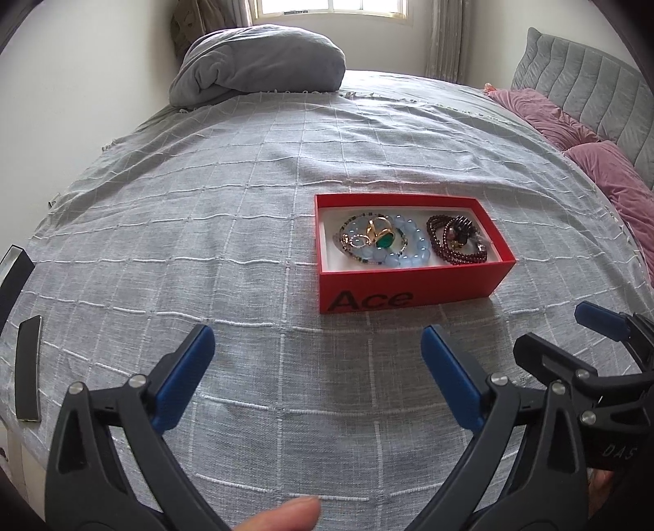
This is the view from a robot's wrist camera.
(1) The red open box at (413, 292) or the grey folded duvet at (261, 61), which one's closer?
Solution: the red open box
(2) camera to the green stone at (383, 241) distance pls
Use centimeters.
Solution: 20.4 cm
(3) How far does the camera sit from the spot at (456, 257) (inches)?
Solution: 7.8 in
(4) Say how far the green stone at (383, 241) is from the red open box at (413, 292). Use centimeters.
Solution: 4.9 cm
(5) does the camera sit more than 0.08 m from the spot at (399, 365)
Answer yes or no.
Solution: yes
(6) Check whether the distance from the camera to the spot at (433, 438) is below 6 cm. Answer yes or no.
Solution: no
